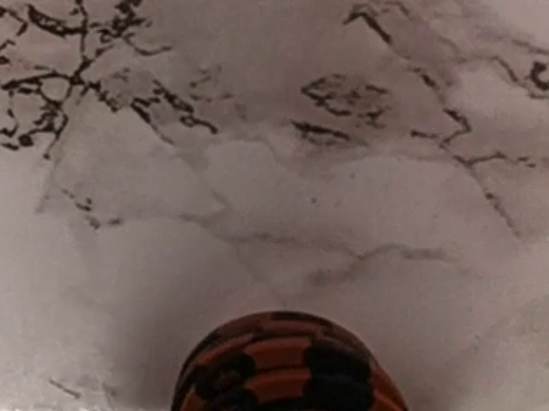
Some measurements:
- camera range to the surface at (348, 338): 10.2 centimetres
- sensor-to-surface at (341, 229) distance: 10.2 centimetres
- the surface at (49, 242) distance to camera: 10.4 centimetres
- depth at the surface at (425, 186): 10.1 centimetres
- the surface at (347, 111) camera range: 9.8 centimetres
- the surface at (425, 186) distance from the surface at (486, 30): 2.9 centimetres
- the surface at (486, 30) camera depth: 9.5 centimetres
